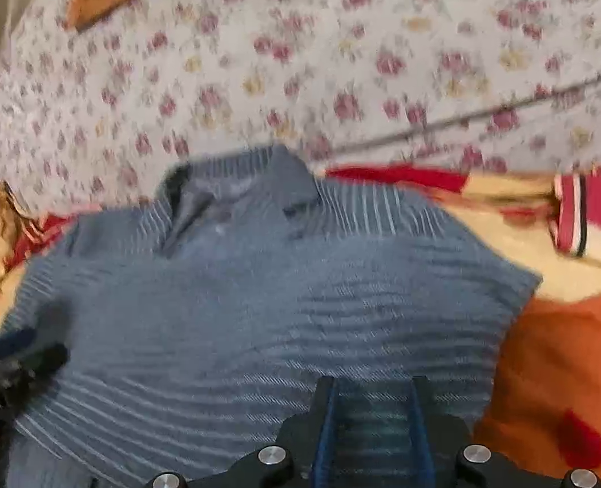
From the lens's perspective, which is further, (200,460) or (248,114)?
(248,114)

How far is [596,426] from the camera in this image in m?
0.097

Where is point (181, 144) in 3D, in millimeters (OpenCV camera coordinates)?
(-143, -120, 390)

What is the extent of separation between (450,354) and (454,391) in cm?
1.6

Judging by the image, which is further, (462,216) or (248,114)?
(248,114)

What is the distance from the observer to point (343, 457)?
0.100 meters

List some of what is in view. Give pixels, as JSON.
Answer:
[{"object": "blazer", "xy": [226, 305]}]

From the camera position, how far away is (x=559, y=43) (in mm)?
242

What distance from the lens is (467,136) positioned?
0.966ft

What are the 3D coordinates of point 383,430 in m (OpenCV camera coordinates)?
(0.027, 0.063, 0.105)

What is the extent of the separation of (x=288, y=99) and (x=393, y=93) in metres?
0.104

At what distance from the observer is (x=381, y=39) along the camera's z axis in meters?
0.307

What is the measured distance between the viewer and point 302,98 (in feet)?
1.100

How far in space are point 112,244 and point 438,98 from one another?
36.1 centimetres

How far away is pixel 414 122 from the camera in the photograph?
0.304 m

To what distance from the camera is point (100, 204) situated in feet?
1.504

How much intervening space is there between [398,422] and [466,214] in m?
0.202

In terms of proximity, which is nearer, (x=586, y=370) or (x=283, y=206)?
(x=586, y=370)
